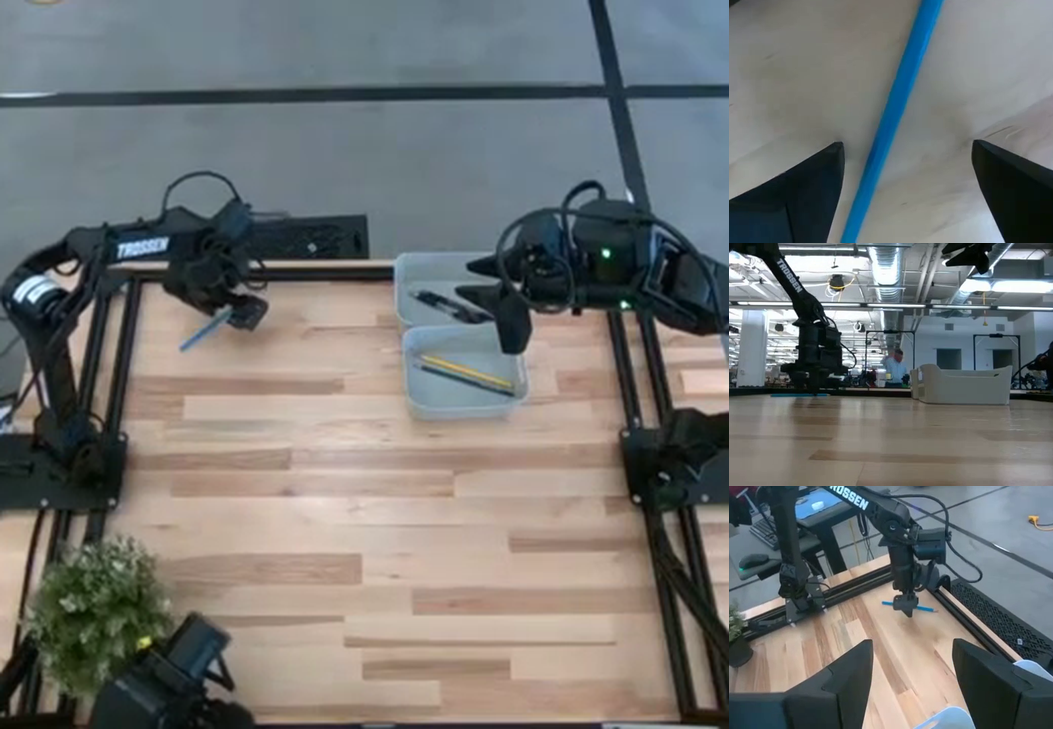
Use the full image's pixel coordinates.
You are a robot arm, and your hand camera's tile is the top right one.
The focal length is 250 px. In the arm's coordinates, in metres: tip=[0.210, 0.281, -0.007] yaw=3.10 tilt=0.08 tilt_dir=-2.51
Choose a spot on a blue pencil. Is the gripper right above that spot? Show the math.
Blue pencil: at (901, 100)
Going straight down, the gripper lands at: (907, 151)
Gap right in the picture ≈ -0.004 m
Gap up in the picture ≈ 0.025 m
Picture right, in the arm's axes = (cos(yaw), sin(yaw)) = (cos(3.10), sin(3.10)) = (-0.999, 0.042)
Picture up, in the arm's axes = (-sin(yaw), cos(yaw)) = (-0.042, -0.999)
Move = gap right × picture right + gap up × picture up = -0.004 × (-0.999, 0.042) + 0.025 × (-0.042, -0.999) = (0.003, -0.025) m
Target = tip + move = (0.210, 0.281) + (0.003, -0.025) = (0.213, 0.256) m
Distance to move = √(0.003² + (-0.025)²) = 0.025 m
Lined up (within 0.02 m)? 0.025 ≥ 0.02, so no
